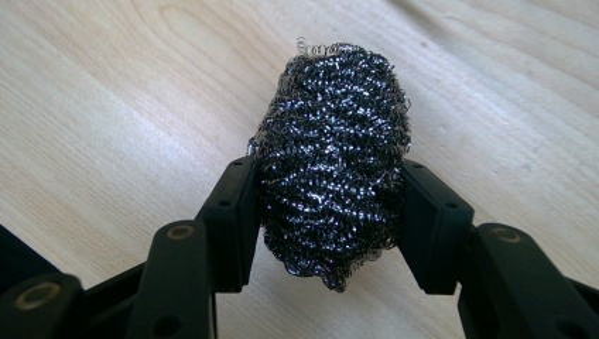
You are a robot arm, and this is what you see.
1. Give the true size of the scourer along its longest axis. Report lengths in inches. No need to be exact.
2 in
2. Can you tell whether the scourer is broader than 0.8 in?
yes
